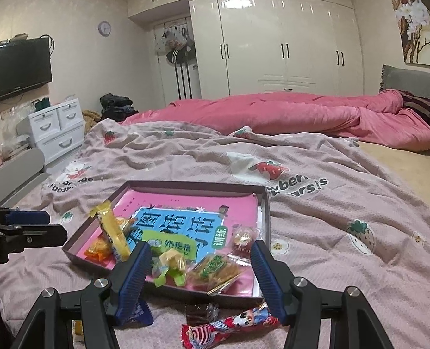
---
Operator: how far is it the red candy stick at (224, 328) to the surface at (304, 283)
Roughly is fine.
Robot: 12 centimeters
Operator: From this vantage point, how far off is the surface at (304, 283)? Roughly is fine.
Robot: 7 centimeters
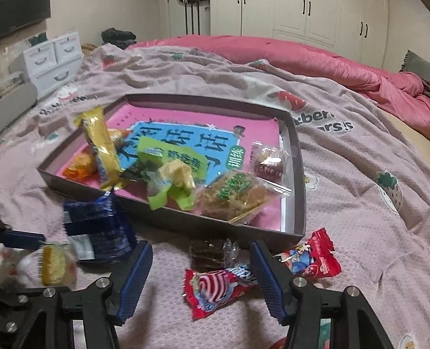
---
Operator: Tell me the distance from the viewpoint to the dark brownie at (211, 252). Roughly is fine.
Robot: 13 centimeters
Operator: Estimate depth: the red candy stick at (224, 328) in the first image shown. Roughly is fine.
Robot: 14 centimeters
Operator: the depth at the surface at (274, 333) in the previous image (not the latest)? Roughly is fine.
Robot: 13 centimeters
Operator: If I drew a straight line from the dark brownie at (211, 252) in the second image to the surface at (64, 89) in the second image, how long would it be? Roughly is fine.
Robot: 68 centimeters
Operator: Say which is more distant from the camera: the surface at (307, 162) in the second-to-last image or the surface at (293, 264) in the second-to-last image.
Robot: The surface at (307, 162) in the second-to-last image
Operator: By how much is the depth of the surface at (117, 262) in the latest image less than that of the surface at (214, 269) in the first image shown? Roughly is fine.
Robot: 7 centimeters
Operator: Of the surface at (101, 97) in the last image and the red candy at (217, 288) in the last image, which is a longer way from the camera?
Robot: The surface at (101, 97) in the last image
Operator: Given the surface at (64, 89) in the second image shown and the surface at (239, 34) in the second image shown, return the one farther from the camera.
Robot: The surface at (239, 34) in the second image shown
